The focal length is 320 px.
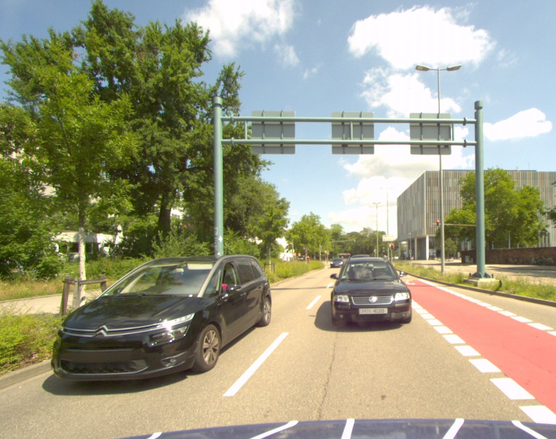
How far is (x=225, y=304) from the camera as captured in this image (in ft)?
17.1

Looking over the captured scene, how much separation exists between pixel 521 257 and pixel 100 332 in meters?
47.7

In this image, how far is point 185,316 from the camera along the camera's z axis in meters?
4.38

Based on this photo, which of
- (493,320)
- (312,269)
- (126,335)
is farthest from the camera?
(312,269)

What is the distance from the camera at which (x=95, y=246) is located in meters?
32.6

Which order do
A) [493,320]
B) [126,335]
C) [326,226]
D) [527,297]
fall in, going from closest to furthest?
[126,335] < [493,320] < [527,297] < [326,226]

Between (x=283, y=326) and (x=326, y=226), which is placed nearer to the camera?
(x=283, y=326)

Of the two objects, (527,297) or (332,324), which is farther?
(527,297)

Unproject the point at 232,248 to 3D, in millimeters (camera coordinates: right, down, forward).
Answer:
(-3652, 2720, 30019)

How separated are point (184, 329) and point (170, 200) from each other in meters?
20.5

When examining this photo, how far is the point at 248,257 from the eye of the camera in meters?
36.1

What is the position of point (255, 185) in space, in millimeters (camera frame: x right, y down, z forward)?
(-2145, -3603, 38672)

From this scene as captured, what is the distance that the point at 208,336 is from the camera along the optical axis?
485cm

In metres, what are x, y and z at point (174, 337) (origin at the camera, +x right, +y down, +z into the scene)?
(-1.22, 1.47, 4.21)

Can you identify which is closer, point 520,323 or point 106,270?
point 520,323

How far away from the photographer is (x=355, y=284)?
8.31 metres

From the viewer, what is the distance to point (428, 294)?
11.2 m

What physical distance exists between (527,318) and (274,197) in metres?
41.6

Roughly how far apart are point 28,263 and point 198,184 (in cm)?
1115

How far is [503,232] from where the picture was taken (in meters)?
54.8

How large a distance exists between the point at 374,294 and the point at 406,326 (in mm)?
1111

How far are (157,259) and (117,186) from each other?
46.7ft

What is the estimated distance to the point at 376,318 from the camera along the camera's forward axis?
5718mm
